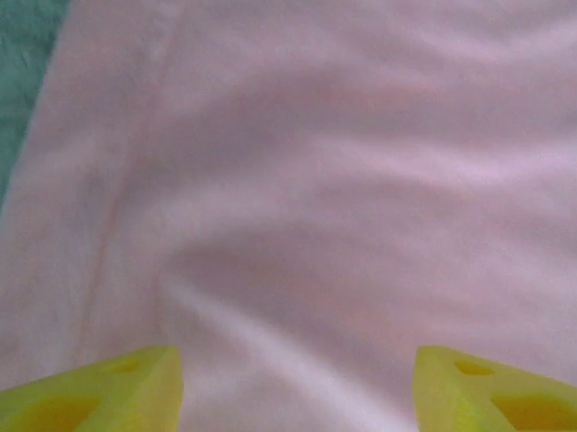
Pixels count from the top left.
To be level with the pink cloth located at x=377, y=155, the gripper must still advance 0.052 m.
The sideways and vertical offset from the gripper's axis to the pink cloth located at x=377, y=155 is 0.023 m right and 0.028 m up.
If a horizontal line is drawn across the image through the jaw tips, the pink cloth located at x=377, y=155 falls above it.
